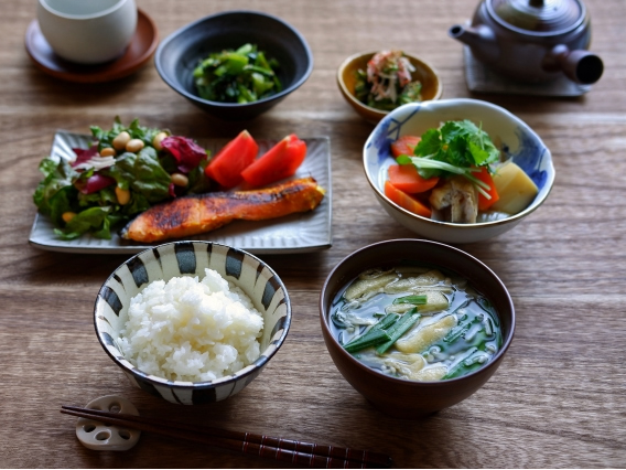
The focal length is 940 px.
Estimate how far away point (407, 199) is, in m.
0.752
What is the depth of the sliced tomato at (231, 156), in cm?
81.6
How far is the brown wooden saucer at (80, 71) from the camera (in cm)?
94.1
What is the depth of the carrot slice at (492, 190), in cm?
75.2
